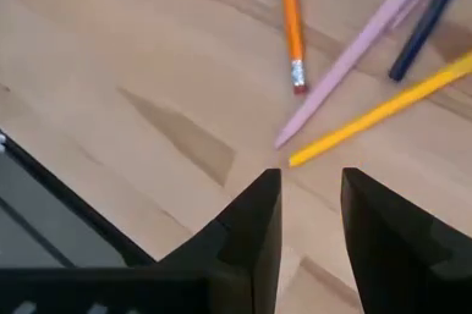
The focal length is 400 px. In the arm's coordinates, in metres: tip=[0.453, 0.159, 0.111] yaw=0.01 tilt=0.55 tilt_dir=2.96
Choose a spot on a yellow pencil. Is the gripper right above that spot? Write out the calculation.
Yellow pencil: at (443, 80)
Going straight down, the gripper lands at: (412, 106)
Gap right in the image ≈ 0.013 m
Gap up in the image ≈ 0.015 m
Image right, in the arm's axes = (cos(yaw), sin(yaw)) = (cos(0.01), sin(0.01)) = (1.000, 0.010)
Image up, in the arm's axes = (-sin(yaw), cos(yaw)) = (-0.010, 1.000)
Move = gap right × image right + gap up × image up = 0.013 × (1.000, 0.010) + 0.015 × (-0.010, 1.000) = (0.013, 0.015) m
Goal = tip + move = (0.453, 0.159) + (0.013, 0.015) = (0.466, 0.174) m
Length of the move = √(0.013² + 0.015²) = 0.01985 m
Lined up (within 0.02 m)? 0.01985 < 0.02, so yes
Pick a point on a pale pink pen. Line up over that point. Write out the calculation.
Pale pink pen: at (371, 34)
Going straight down, the gripper lands at: (412, 106)
Gap right in the image ≈ -0.023 m
Gap up in the image ≈ 0.035 m
Image right, in the arm's axes = (cos(yaw), sin(yaw)) = (cos(0.01), sin(0.01)) = (1.000, 0.010)
Image up, in the arm's axes = (-sin(yaw), cos(yaw)) = (-0.010, 1.000)
Move = gap right × image right + gap up × image up = -0.023 × (1.000, 0.010) + 0.035 × (-0.010, 1.000) = (-0.023, 0.035) m
Goal = tip + move = (0.453, 0.159) + (-0.023, 0.035) = (0.430, 0.194) m
Length of the move = √((-0.023)² + 0.035²) = 0.042 m
Lined up before moving (within 0.02 m)? 0.042 ≥ 0.02, so no
